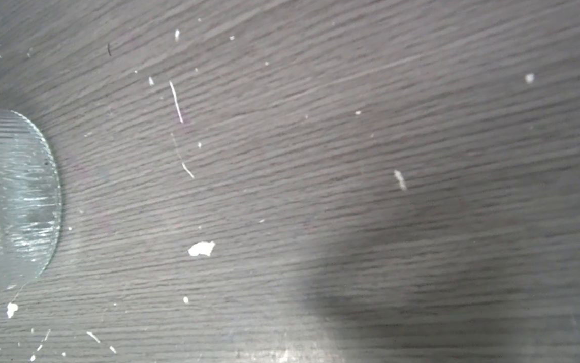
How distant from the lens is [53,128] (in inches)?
6.84

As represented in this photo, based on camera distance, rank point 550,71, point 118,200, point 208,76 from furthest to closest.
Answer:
point 118,200 → point 208,76 → point 550,71

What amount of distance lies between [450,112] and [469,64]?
1.3 cm

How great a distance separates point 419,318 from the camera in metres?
0.104

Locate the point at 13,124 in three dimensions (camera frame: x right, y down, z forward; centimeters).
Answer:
(-13.3, -2.5, 17.0)

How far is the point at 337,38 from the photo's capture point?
0.113 m

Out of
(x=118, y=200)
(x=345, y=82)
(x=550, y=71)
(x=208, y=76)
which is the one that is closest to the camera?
(x=550, y=71)

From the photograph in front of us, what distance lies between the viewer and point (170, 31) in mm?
142

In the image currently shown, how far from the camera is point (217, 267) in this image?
13.5 cm

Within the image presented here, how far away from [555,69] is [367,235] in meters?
0.067

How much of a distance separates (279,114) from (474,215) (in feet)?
0.231

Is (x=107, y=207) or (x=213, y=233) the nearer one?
(x=213, y=233)

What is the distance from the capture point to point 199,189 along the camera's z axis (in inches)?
5.41

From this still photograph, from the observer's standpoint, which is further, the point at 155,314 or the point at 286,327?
the point at 155,314

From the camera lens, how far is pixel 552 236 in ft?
0.293

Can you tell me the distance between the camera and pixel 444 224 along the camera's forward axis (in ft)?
0.330

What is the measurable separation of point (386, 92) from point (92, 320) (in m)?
0.165

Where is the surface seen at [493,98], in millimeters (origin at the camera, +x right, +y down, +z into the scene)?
(57, -22, 95)

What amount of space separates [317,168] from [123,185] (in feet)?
0.300

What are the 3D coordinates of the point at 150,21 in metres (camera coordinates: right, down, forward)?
(-0.058, -0.062, 0.146)

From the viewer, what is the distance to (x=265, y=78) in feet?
0.408

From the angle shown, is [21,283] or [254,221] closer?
[254,221]

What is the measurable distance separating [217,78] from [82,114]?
0.076 metres
